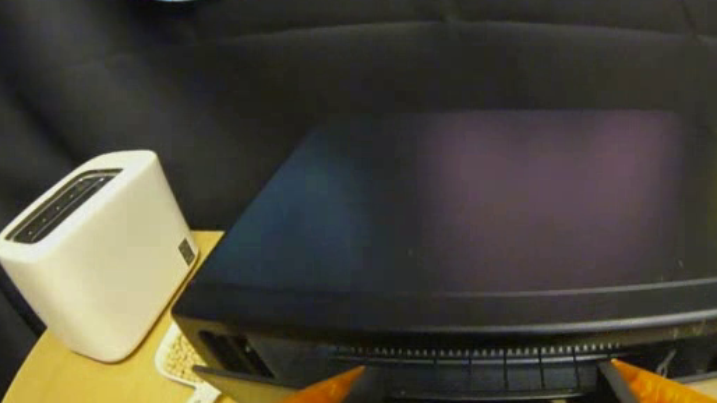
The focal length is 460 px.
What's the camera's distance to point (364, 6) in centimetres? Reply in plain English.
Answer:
The camera is 51.2 cm from point (364, 6).
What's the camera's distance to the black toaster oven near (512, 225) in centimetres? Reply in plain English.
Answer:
The camera is 19.4 cm from the black toaster oven near (512, 225).
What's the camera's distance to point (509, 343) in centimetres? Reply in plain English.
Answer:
The camera is 14.4 cm from point (509, 343).
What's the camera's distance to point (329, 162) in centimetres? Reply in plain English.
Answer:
The camera is 28.0 cm from point (329, 162).
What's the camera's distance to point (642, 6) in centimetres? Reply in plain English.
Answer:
The camera is 45.0 cm from point (642, 6).
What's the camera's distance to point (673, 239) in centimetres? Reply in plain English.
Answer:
The camera is 16.1 cm from point (673, 239).
